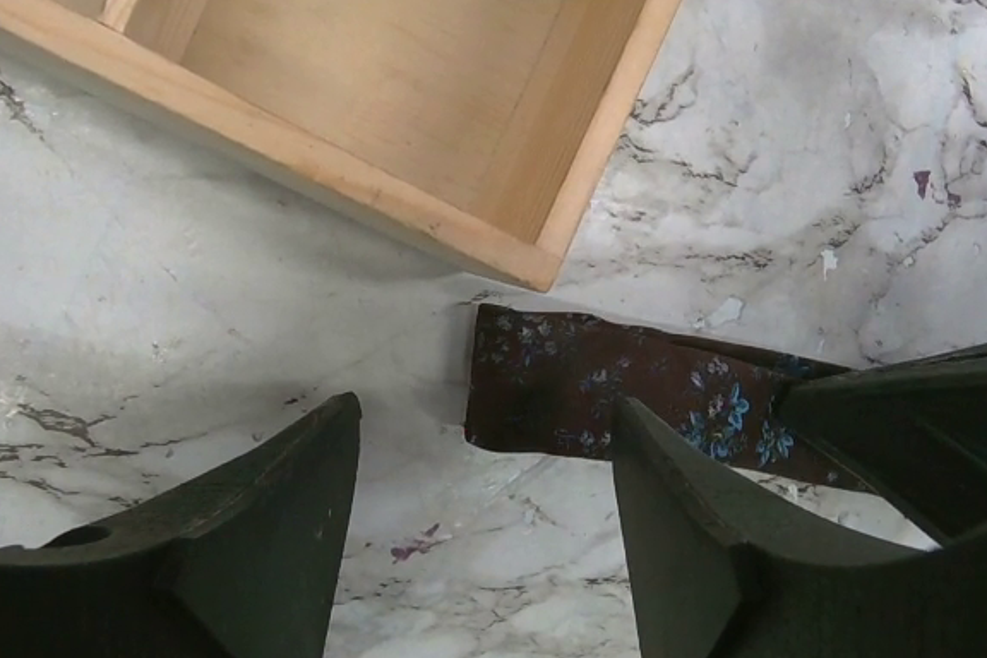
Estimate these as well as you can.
The forward distance from the fingertips along the gripper's pointing direction to the fabric at x=549, y=370 is 19 millimeters.
Measured at the fingertips, my distance to the wooden tray at x=393, y=60 is 84 millimeters.
In this image, the fabric at x=549, y=370 sits on the gripper's right.
